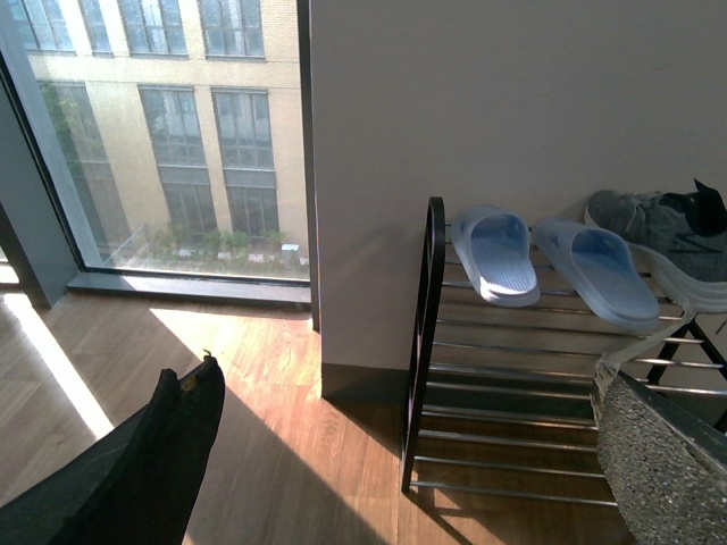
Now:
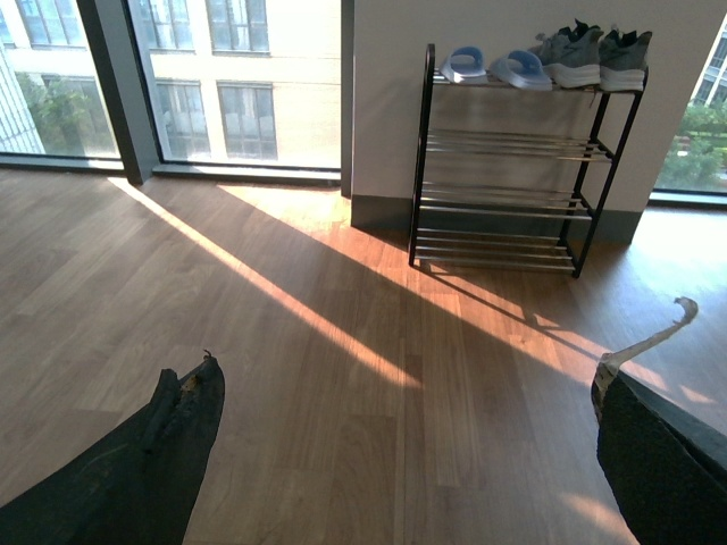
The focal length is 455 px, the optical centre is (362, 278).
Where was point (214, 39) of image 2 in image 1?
[211, 39]
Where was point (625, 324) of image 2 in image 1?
hidden
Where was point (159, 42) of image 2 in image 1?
[157, 42]
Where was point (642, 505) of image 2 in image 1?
on the gripper
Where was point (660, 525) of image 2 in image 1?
on the gripper
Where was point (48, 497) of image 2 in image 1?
on the gripper
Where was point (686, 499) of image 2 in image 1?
on the gripper
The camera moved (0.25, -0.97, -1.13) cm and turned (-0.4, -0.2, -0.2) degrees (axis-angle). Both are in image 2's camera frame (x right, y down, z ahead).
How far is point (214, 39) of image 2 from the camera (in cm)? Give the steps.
Match in image 1: (211, 39)
Lens distortion: small
With the camera's turn undone = (211, 39) rotated by (0.4, 0.2, 0.2) degrees = (213, 35)
Shift in y = 35 - 39 = -4 px, too small to triangulate
Depth by eye: about 155.8 cm
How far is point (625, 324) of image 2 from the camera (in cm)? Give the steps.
Match in image 1: hidden, so can't triangulate
Depth by eye: about 104.4 cm
